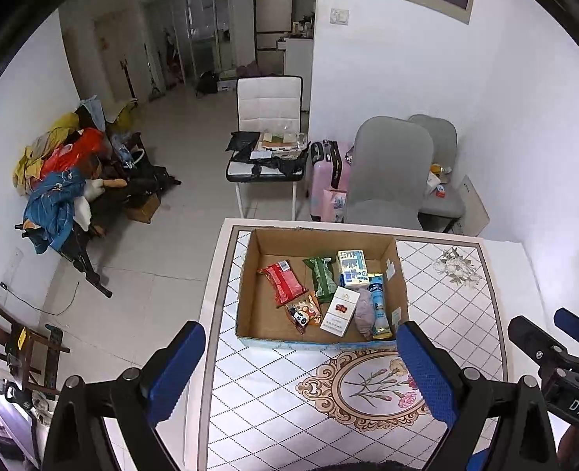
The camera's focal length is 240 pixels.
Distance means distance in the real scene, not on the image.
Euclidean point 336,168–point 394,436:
115.3 centimeters.
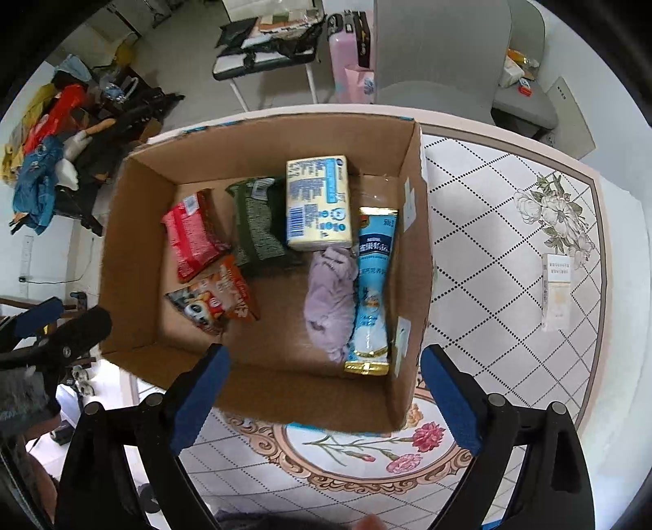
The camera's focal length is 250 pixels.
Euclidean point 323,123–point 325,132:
1.2 centimeters.
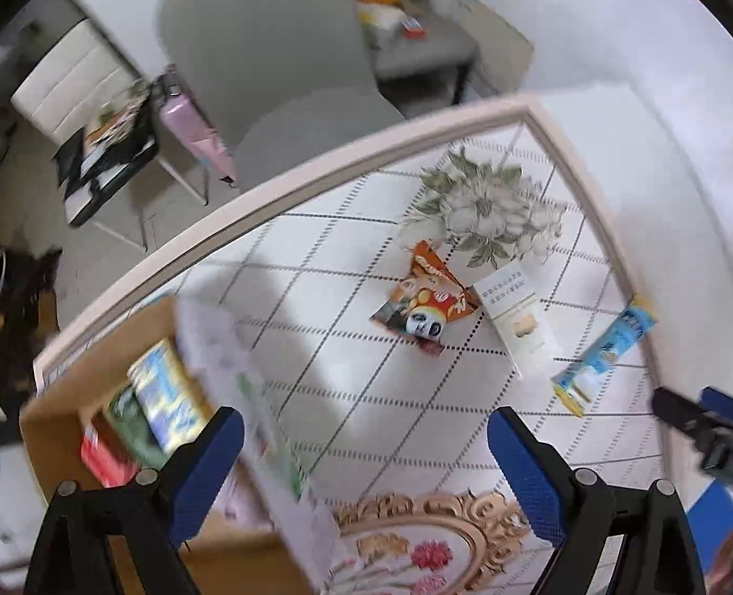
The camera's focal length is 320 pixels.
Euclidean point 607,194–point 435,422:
33.2 centimeters.
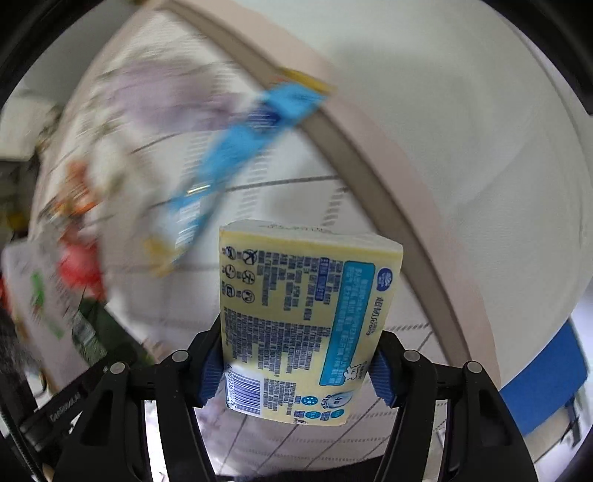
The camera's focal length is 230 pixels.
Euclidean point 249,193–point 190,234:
4.8 centimeters.
